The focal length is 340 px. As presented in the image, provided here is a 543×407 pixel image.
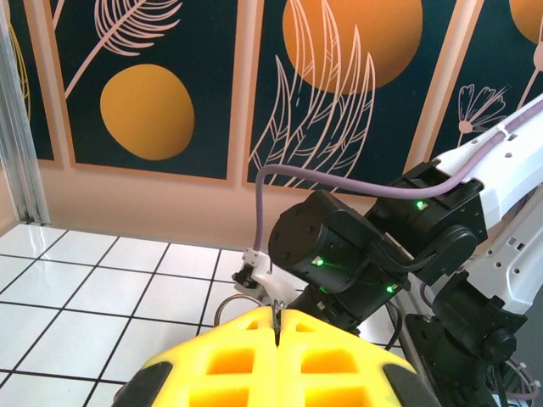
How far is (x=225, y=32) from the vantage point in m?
0.56

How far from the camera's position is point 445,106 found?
613 millimetres

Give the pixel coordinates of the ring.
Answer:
(231, 303)

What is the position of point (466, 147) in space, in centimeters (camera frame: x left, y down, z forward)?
(-17.7, -5.3, 30.1)

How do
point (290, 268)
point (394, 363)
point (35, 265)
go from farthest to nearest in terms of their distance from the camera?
1. point (35, 265)
2. point (290, 268)
3. point (394, 363)

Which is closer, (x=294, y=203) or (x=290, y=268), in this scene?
(x=290, y=268)

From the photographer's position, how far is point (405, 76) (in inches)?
23.26

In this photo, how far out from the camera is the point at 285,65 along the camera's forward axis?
58.7 cm

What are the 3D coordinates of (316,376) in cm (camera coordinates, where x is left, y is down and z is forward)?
(-0.8, 3.1, 6.1)

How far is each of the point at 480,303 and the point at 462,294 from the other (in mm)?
22

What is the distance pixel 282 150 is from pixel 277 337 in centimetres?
60.1

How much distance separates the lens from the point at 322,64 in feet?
1.92

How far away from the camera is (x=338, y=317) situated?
0.28 meters

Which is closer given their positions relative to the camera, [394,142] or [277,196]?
[394,142]

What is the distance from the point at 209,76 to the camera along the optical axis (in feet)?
1.96

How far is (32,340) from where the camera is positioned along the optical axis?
17.00 inches

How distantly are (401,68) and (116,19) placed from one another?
495mm

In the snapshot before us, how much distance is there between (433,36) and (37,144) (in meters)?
0.76
